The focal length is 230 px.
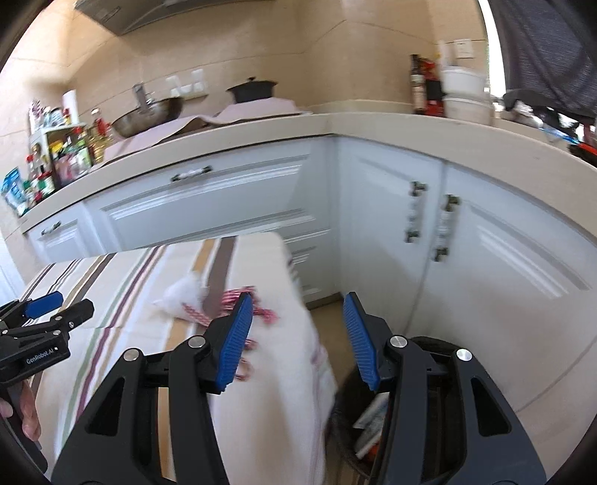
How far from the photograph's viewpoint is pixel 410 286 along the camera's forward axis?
46.3cm

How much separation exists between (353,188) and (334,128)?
0.581ft

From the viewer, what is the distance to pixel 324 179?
694mm

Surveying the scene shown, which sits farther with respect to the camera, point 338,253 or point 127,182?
point 338,253

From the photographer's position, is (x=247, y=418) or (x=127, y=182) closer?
(x=247, y=418)

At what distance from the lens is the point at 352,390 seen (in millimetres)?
315

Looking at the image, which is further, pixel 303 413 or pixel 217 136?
pixel 217 136

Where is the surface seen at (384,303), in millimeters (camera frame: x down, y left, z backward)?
(173, -240, -596)

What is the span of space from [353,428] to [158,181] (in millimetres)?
740

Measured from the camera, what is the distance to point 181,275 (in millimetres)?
300

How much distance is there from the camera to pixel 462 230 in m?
0.295

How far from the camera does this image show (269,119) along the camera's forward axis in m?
0.544

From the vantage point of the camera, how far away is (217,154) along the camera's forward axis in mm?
560

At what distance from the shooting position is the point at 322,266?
2.843 feet

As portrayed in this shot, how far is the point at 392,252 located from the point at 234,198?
45.1 centimetres

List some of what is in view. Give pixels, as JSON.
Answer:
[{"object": "dark trash bin", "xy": [349, 433]}]

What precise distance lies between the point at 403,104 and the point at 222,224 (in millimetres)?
761

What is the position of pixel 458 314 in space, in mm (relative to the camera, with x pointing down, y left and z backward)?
(132, -287, -327)
